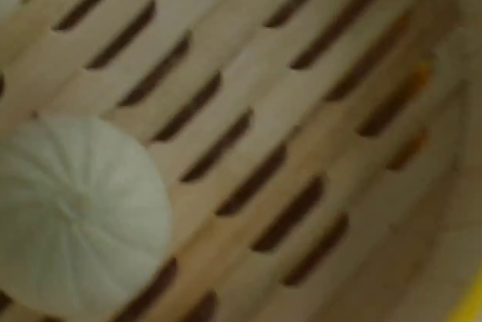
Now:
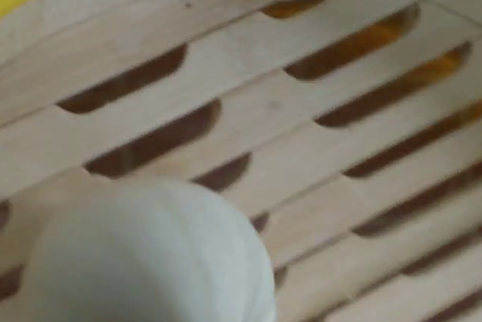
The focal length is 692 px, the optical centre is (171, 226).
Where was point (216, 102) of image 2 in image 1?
out of view
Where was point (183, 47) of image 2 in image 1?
out of view
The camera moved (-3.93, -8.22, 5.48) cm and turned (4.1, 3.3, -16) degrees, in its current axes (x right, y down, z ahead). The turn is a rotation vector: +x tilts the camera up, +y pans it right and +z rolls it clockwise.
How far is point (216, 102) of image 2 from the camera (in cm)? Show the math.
Same point in image 1: out of view, so can't triangulate
Depth by eye ~ 14.7 cm
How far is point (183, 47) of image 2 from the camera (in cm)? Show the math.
Same point in image 1: out of view, so can't triangulate
Depth by eye ~ 14.6 cm
